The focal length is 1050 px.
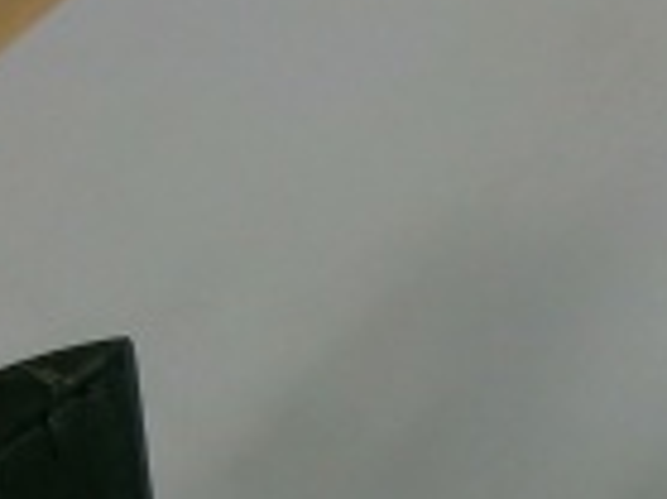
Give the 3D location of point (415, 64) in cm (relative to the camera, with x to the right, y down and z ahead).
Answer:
(2.6, -5.5, 32.2)

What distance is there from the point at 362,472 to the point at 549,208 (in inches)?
3.51

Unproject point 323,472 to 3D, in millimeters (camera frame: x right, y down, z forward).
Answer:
(-2, 56, 263)

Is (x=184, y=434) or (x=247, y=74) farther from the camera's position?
(x=247, y=74)

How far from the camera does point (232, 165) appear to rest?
0.317 metres

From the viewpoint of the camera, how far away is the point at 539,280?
0.276 m

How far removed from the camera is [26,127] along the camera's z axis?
0.341m

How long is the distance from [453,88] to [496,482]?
12.3 cm

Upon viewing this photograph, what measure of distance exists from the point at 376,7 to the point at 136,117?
8.0cm

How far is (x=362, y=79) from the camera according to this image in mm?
323

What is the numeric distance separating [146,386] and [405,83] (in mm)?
115

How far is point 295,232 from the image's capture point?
301 mm

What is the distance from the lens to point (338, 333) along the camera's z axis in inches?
11.09

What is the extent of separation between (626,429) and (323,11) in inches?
6.50

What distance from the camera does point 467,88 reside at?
313mm

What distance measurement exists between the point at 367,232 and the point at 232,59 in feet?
0.253

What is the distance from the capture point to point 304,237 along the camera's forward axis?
29.9 cm

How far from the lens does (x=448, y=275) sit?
0.929 ft

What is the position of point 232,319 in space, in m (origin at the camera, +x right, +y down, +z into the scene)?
(-0.025, 0.019, 0.291)
